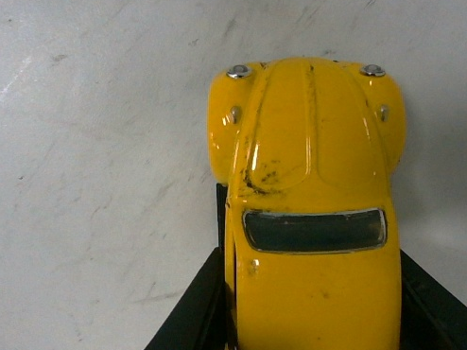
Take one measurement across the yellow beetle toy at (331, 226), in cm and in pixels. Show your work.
Real span ≈ 3.6 cm
Opposite edges: (225, 226), (396, 226)
Span in the image = 396 − 225 = 171 px
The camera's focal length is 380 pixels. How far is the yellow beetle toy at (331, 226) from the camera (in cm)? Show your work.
Depth = focal length × real span / span in the image = 380 × 3.6 / 171 = 8.0 cm
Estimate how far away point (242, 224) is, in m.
0.078
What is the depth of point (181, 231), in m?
0.108
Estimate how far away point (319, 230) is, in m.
0.077
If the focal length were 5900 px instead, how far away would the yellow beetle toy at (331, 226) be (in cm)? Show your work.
Depth = focal length × real span / span in the image = 5900 × 3.6 / 171 = 124.2 cm
